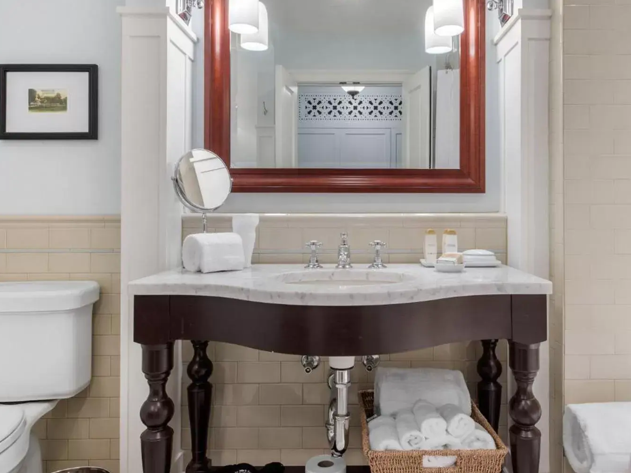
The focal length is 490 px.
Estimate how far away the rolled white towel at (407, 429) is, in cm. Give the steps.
Endpoints: (401, 410), (415, 449)
True size ≈ 11.7 cm
Size in pixels = √((415 − 401)² + (449 − 410)²) = 41 px
Depth = focal length × true size ÷ size in pixels = 490 × 11.7 ÷ 41 = 139.8 cm
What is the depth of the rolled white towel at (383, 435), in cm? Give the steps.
Endpoints: (384, 415), (384, 450)
True size ≈ 10.0 cm
Size in pixels = 450 − 415 = 35 px
Depth = focal length × true size ÷ size in pixels = 490 × 10.0 ÷ 35 = 140.0 cm
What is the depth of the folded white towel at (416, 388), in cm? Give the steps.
Endpoints: (374, 391), (469, 391)
True size ≈ 30.2 cm
Size in pixels = 469 − 374 = 95 px
Depth = focal length × true size ÷ size in pixels = 490 × 30.2 ÷ 95 = 155.8 cm
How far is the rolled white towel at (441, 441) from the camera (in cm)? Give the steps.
Endpoints: (422, 443), (461, 443)
True size ≈ 11.0 cm
Size in pixels = 461 − 422 = 39 px
Depth = focal length × true size ÷ size in pixels = 490 × 11.0 ÷ 39 = 138.2 cm
